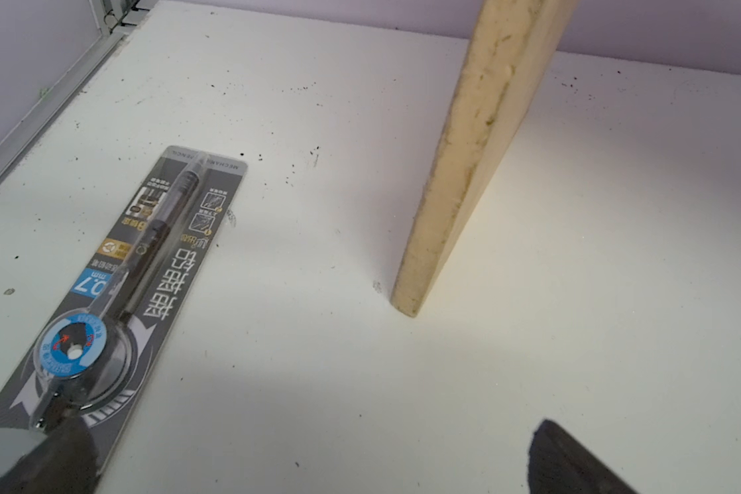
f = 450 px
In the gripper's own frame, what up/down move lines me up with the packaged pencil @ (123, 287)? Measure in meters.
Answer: The gripper should go 0.055 m down.
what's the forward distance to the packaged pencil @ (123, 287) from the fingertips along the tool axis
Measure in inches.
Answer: The packaged pencil @ (123, 287) is 4.5 in ahead.
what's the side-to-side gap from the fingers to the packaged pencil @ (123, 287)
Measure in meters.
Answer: Estimate: 0.094 m left.
